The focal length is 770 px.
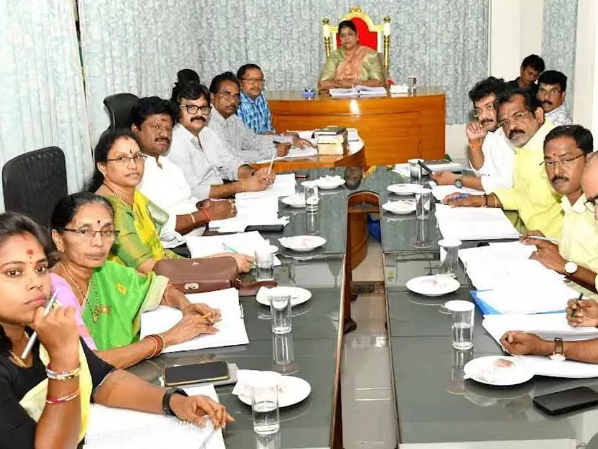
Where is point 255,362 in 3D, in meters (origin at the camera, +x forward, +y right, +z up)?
(1.93, -0.11, -0.34)

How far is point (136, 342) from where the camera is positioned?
2.12 m

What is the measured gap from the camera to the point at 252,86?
536cm

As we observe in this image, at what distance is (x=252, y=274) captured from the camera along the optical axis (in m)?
2.57

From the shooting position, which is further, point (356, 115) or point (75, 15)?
point (356, 115)

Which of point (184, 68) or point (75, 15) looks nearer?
point (75, 15)

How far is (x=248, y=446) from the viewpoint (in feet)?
5.07

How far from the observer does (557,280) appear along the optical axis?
2.30 m

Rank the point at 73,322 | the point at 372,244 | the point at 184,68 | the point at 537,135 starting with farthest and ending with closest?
1. the point at 184,68
2. the point at 372,244
3. the point at 537,135
4. the point at 73,322

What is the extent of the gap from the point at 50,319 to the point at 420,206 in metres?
1.90

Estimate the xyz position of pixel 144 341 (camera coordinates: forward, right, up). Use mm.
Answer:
(1974, -389, -295)

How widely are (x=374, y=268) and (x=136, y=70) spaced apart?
7.04 ft

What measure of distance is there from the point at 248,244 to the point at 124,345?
0.79 metres

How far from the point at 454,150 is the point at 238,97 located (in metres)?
4.04

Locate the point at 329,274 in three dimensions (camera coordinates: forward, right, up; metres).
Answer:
(2.54, 0.10, -0.16)

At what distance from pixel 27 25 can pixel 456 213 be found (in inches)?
85.0

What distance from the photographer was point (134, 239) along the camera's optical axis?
8.38ft

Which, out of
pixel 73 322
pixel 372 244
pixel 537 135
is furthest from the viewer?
pixel 372 244

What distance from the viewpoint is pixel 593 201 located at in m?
1.98

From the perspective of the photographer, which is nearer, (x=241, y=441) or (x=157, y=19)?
(x=241, y=441)

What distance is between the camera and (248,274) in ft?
8.44

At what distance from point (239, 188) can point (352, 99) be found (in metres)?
2.57

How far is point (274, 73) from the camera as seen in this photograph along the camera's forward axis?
8.14m
